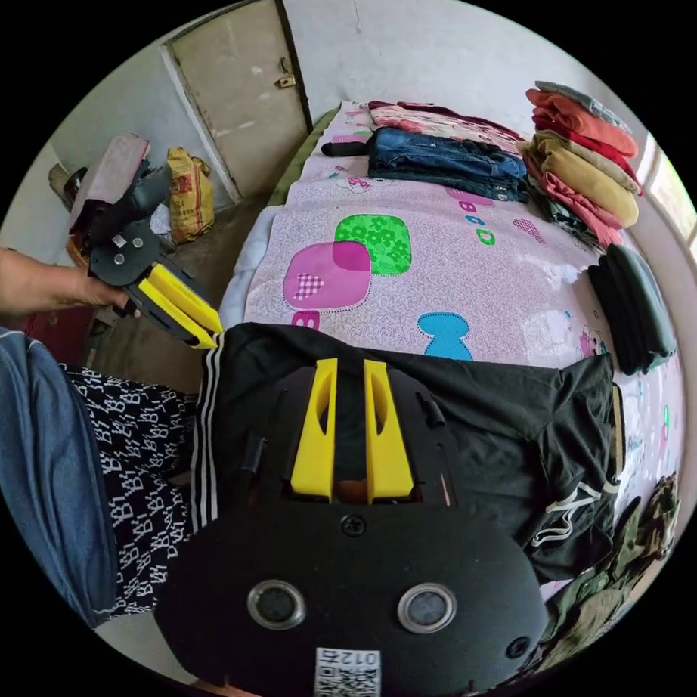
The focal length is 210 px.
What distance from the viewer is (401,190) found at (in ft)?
1.54

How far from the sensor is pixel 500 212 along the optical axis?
446mm

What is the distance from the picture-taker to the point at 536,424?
24.6 centimetres

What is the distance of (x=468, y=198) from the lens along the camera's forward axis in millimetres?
462

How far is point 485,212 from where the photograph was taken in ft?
1.45

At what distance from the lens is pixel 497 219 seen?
1.419 ft

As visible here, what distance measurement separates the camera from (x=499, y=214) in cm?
44.3

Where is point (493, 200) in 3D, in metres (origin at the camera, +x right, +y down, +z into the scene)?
(0.437, -0.457, 0.467)

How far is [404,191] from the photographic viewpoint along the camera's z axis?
468 mm

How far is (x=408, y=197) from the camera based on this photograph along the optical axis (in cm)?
45.6
